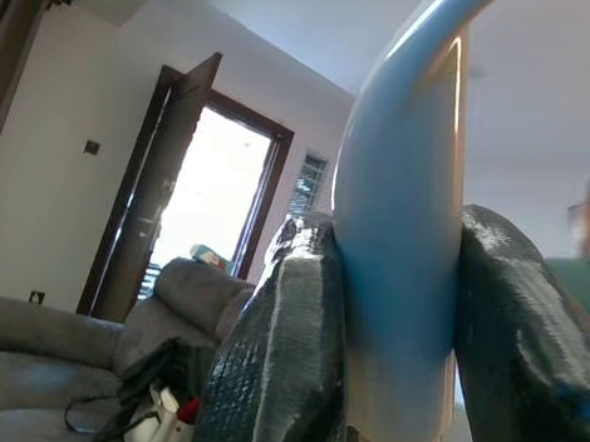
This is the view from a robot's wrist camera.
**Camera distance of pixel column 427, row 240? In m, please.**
0.078 m

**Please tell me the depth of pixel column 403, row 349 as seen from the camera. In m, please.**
0.091 m

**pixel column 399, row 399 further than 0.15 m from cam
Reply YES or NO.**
NO

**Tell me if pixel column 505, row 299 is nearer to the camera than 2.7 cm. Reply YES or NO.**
NO

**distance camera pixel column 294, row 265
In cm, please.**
7.2 cm

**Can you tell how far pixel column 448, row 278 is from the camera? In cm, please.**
7.9 cm

